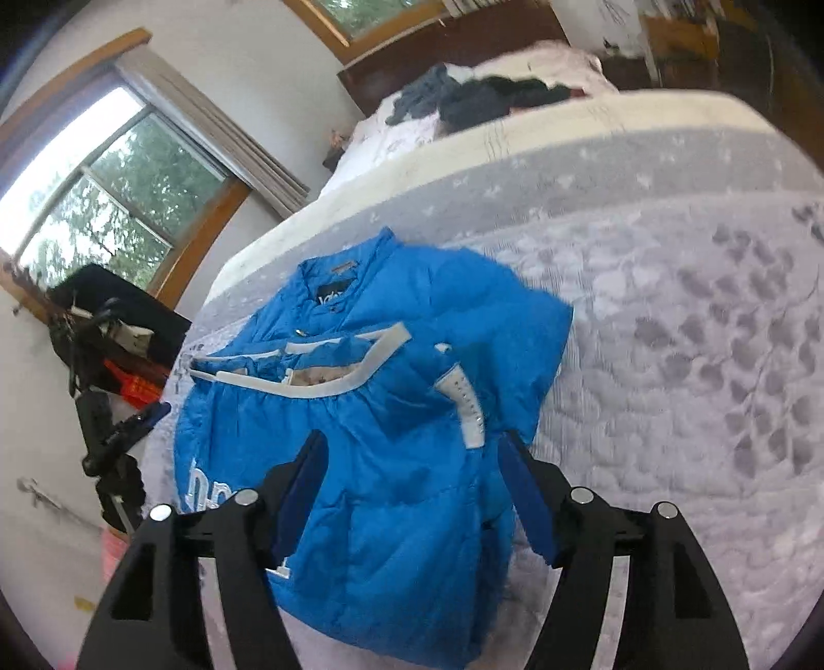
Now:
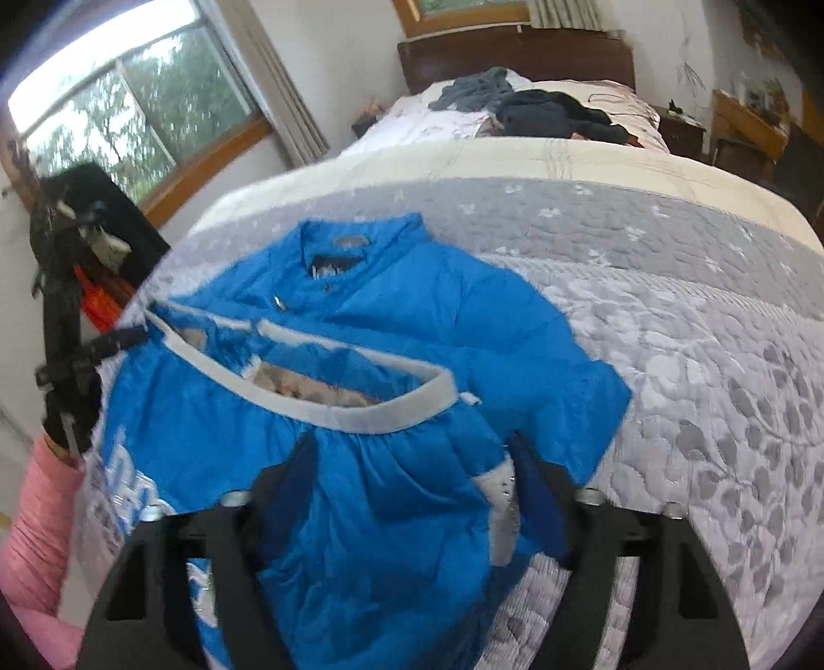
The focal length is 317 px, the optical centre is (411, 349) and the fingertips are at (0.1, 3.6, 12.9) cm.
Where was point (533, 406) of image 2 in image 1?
[489, 340]
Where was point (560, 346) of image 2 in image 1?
[512, 293]
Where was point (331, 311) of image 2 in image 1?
[340, 324]
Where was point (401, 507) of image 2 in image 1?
[401, 420]
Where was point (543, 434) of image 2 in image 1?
[500, 359]
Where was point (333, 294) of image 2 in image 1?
[339, 312]
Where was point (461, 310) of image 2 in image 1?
[432, 292]
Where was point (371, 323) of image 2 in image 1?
[371, 322]
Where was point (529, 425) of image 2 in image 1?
[487, 353]
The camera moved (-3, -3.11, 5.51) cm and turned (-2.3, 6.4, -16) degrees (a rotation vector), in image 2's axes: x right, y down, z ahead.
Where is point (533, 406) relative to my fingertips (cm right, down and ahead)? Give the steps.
In image 1: (489, 340)
Lens distortion: too large to triangulate
Estimated depth: about 14.0 cm
Right of the camera: about 5.8 cm
Down from the camera: about 2.7 cm
Offset = (right, down, depth) - fingertips = (5.8, 2.7, 14.0) - (0.1, 3.6, 12.9) = (5.7, -0.9, 1.1) cm
If I closed now, would that point be between the fingertips? no
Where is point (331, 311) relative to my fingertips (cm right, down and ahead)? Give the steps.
In image 1: (340, 324)
Lens distortion: small
Without the rotation = (340, 324) rotated by (2.3, -6.4, 16) degrees = (314, 286)
Shift in y = 286 - 311 = -25 px
Pixels from centre = 286 - 349 = -63 px
Depth = (focal length * move down - pixels from centre * move ahead) / shift = (317 * (-3.11) - (-63) * 5.51) / (-25) = (-985.87 - (-347.13)) / (-25) = -638.74 / (-25) = 25.5 cm
Right of the camera: about -6.6 cm
Down from the camera: about -3.2 cm
Offset = (right, down, depth) - fingertips = (-6.6, -3.2, 25.5) - (0.1, 3.6, 12.9) = (-6.7, -6.8, 12.6) cm
If I closed now, would that point be between the fingertips? no
